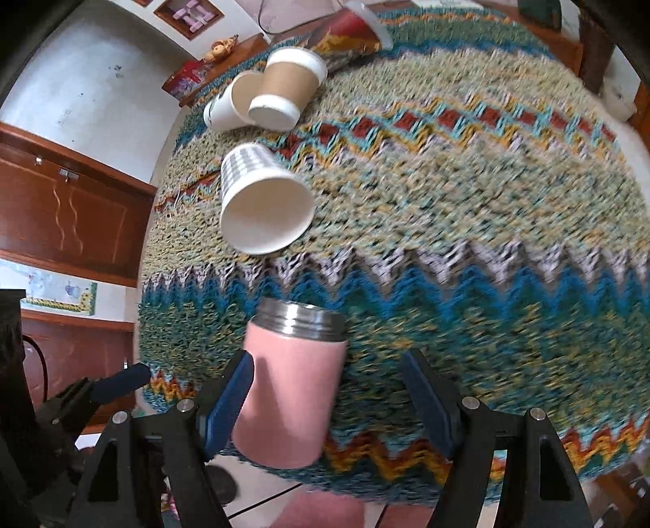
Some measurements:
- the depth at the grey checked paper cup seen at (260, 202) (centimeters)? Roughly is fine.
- Roughly 16 centimeters.
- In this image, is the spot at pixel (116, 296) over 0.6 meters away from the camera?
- Yes.
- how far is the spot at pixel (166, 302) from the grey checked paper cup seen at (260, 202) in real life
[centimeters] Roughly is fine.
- Roughly 23 centimeters.
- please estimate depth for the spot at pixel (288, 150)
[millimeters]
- Roughly 231 millimeters.
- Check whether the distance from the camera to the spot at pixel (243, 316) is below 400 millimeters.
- Yes.
